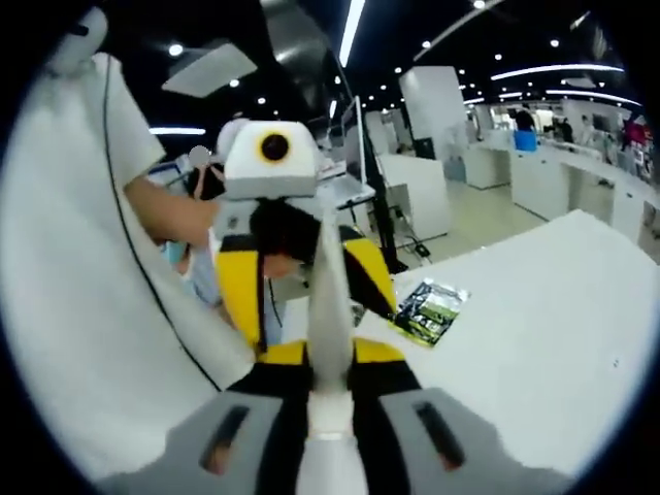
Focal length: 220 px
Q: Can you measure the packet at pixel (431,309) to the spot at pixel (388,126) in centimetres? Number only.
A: 519.4
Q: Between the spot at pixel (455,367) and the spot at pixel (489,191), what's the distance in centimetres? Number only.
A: 343.1
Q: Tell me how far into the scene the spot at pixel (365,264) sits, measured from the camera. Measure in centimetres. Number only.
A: 10.6
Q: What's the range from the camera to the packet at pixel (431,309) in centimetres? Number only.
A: 36.8
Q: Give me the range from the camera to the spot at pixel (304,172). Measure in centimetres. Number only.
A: 16.2
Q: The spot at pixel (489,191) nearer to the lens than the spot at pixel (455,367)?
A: No.
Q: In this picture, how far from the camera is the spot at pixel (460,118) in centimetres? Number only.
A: 312.9
